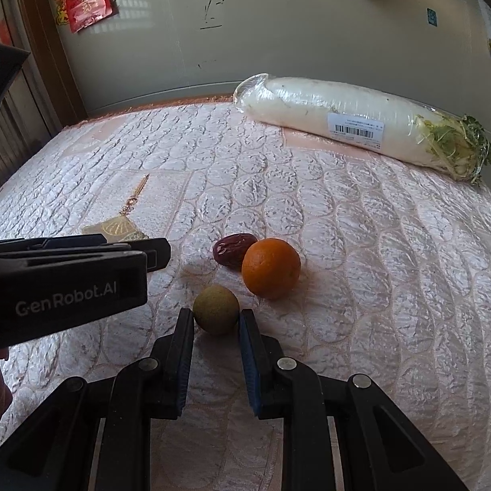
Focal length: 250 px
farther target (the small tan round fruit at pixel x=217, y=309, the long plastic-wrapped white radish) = The long plastic-wrapped white radish
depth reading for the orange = 12 cm
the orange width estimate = 3 cm
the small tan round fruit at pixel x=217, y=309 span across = 2 cm
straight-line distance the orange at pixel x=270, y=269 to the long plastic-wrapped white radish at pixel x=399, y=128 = 21 cm
